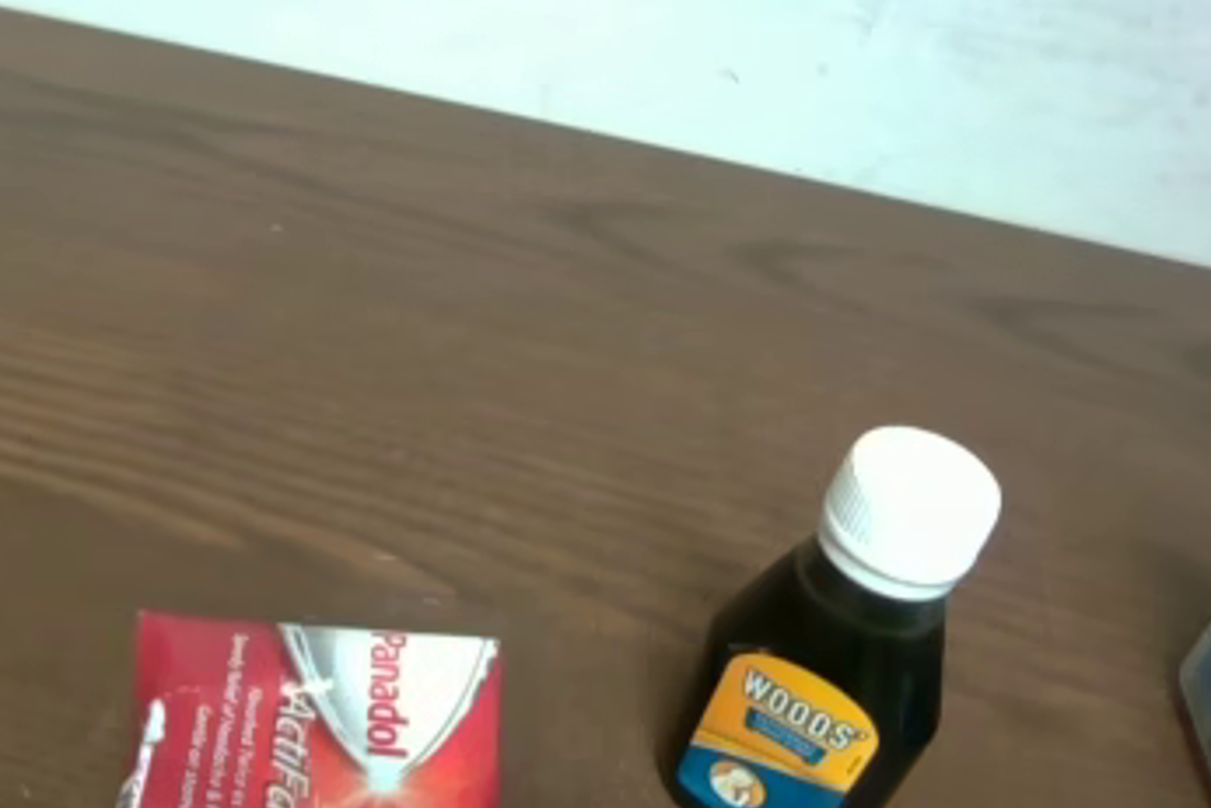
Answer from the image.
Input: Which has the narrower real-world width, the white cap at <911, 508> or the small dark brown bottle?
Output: white cap
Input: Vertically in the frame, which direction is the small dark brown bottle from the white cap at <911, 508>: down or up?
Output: down
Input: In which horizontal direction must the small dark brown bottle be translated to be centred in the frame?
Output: left
